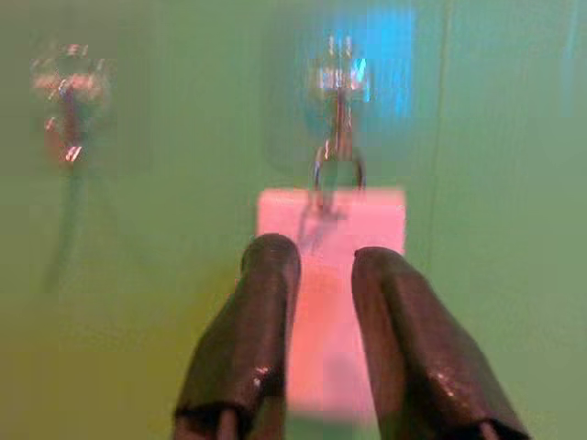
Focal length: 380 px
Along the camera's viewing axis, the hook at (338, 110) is 13.4 centimeters out.
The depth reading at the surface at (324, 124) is 13.4 centimeters.
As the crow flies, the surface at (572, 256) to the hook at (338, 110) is 11.3 centimeters.
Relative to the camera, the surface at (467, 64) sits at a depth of 13.7 centimeters.
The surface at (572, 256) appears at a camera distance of 15.2 centimeters.
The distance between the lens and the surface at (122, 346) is 13.8 centimeters.
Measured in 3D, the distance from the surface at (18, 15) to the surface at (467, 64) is 15.5 centimeters.
